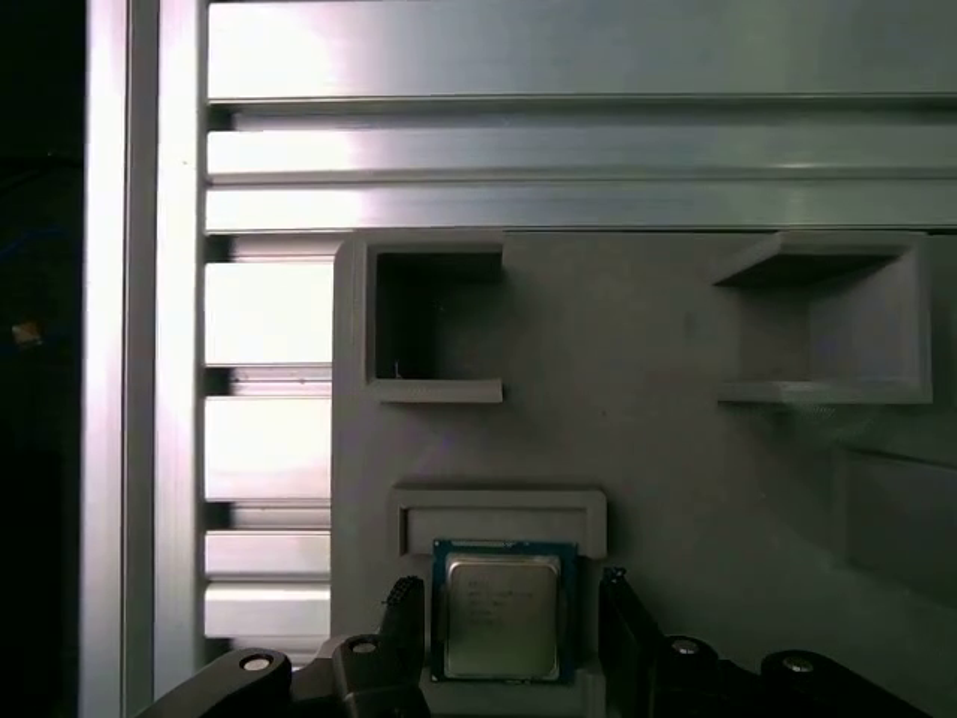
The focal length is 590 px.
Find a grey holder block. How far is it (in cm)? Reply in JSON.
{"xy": [835, 302], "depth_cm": 15.2}
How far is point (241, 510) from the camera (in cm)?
17.7
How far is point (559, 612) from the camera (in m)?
0.15
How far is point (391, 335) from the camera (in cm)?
14.6
